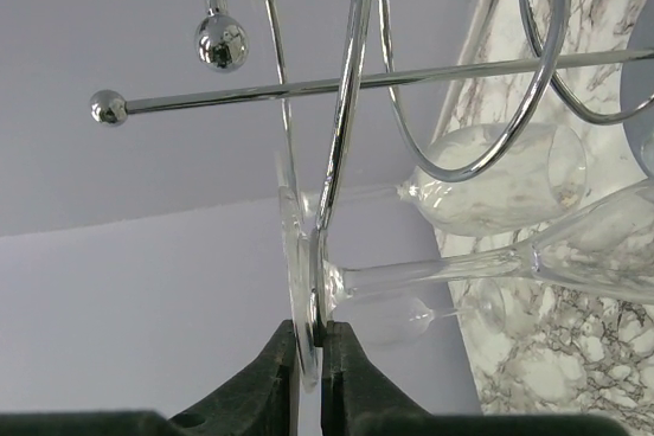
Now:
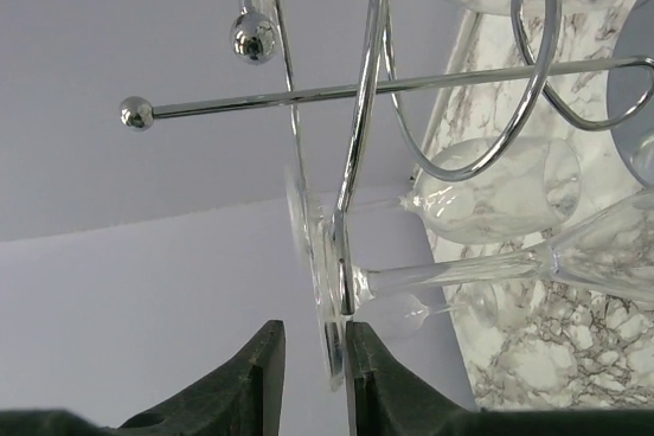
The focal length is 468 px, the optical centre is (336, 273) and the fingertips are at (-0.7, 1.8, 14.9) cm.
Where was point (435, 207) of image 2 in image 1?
[432, 198]
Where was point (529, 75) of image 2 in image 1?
[534, 68]
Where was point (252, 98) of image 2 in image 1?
[241, 92]
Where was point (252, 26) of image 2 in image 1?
[218, 32]
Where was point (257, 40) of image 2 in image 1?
[225, 47]
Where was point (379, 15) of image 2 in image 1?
[363, 9]
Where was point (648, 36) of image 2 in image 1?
out of view
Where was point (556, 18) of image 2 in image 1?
[565, 9]
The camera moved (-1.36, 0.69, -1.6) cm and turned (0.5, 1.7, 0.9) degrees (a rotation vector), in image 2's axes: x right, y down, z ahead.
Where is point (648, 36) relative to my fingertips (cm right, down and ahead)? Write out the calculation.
Same point in image 1: out of view, so can't triangulate
Depth by eye ≈ 26.6 cm
Right of the camera ≈ 18.0 cm
Down from the camera ≈ -13.7 cm
Offset = (right, down, depth) - fingertips = (18.0, -13.7, 26.6) - (-0.7, 1.8, 14.9) = (18.7, -15.5, 11.7) cm
Between the fingers? no
